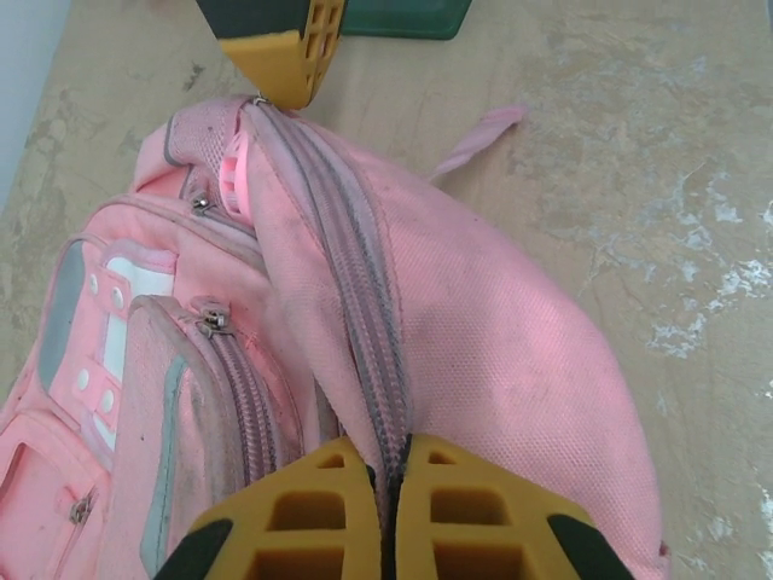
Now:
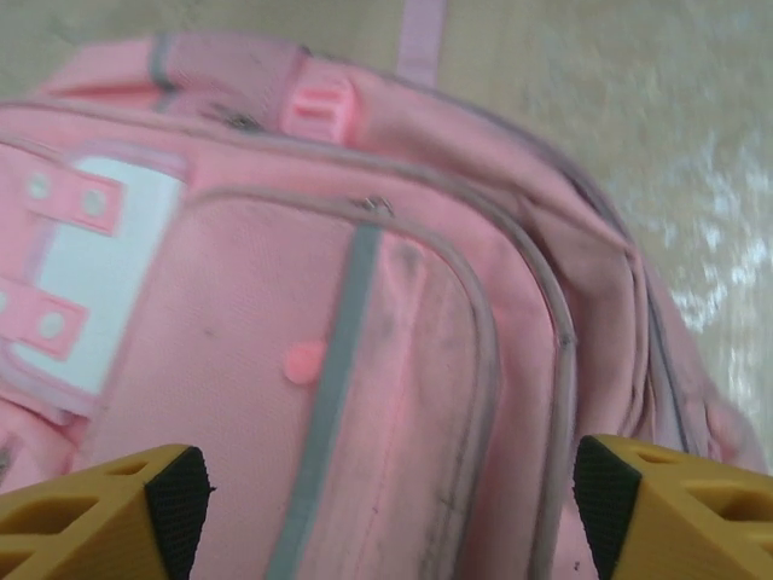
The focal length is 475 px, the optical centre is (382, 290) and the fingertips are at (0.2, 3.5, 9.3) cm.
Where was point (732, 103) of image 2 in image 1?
[697, 143]
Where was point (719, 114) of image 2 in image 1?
[685, 154]
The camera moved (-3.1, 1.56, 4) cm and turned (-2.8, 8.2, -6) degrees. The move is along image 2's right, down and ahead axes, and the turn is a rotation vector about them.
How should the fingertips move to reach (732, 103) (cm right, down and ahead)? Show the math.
In image 1: (697, 143)
Lens distortion: small
Without the rotation = (697, 143) rotated by (2.8, -8.2, 6) degrees = (624, 159)
Parallax in x = 624 − 732 = -108 px
Pixels from centre = 624 − 382 = 242 px
Depth = (focal length × move right − pixels from centre × move ahead) / parallax = (475 × (-3.1) − 242 × 4) / (-108) = (-1472.5 − 968) / (-108) = -2440.5 / (-108) = 22.6 cm
Right of the camera ≈ 16.9 cm
Down from the camera ≈ -9.0 cm
From the fingertips = (right, down, depth) − fingertips = (16.9, -9.0, 22.6) − (0.2, 3.5, 9.3) = (16.7, -12.5, 13.3) cm
Would the fingertips close on that exact spot? no
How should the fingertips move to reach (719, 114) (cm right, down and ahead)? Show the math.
In image 1: (685, 154)
Lens distortion: small
Without the rotation = (685, 154) rotated by (2.8, -8.2, 6) degrees = (613, 167)
Parallax in x = 613 − 719 = -106 px
Pixels from centre = 613 − 382 = 231 px
Depth = (focal length × move right − pixels from centre × move ahead) / parallax = (475 × (-3.1) − 231 × 4) / (-106) = (-1472.5 − 924) / (-106) = -2396.5 / (-106) = 22.6 cm
Right of the camera ≈ 16.3 cm
Down from the camera ≈ -8.4 cm
From the fingertips = (right, down, depth) − fingertips = (16.3, -8.4, 22.6) − (0.2, 3.5, 9.3) = (16.1, -11.9, 13.3) cm
Would the fingertips close on that exact spot? no
